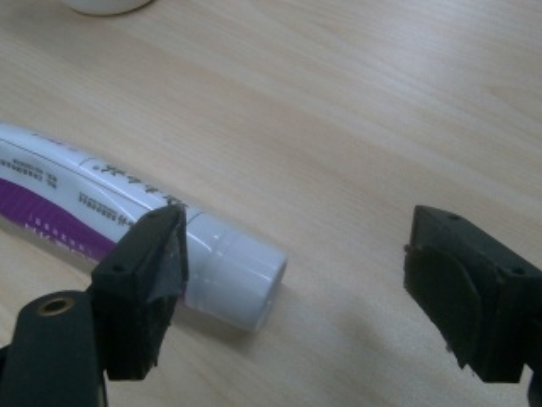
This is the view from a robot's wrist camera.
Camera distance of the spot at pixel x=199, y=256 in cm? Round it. 11 centimeters
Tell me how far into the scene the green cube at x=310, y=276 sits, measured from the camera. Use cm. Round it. No green cube visible
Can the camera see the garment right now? No
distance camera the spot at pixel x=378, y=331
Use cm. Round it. 13 centimeters
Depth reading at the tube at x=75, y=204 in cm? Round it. 12 centimeters
